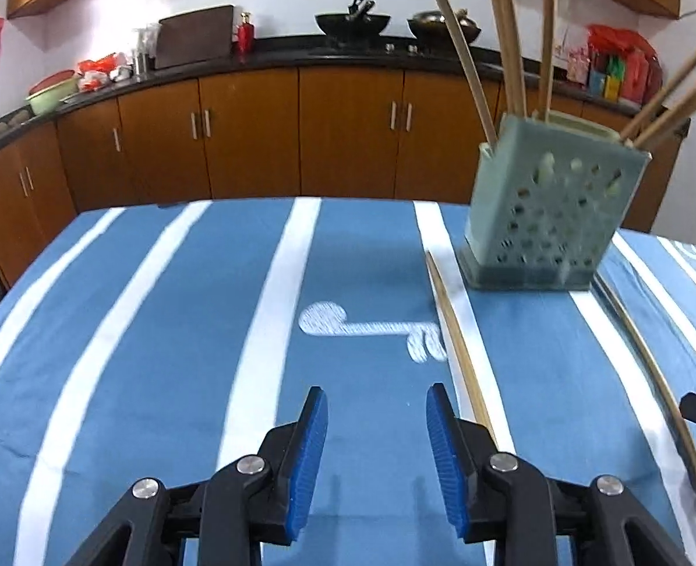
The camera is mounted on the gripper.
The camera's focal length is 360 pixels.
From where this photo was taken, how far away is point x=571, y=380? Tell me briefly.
Approximately 20.4 centimeters.
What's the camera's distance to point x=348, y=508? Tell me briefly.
Approximately 14.7 centimeters.
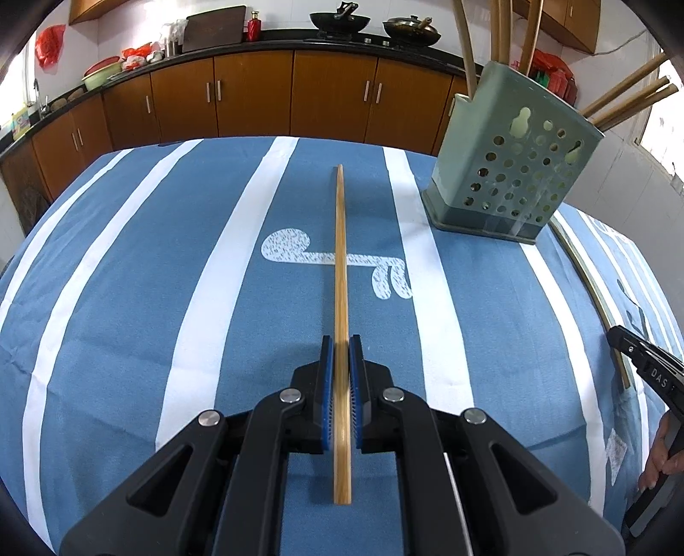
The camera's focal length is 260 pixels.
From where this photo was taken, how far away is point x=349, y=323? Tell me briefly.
Approximately 14.3 centimeters.
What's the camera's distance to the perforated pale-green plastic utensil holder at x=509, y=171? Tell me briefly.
Approximately 16.2 centimeters.
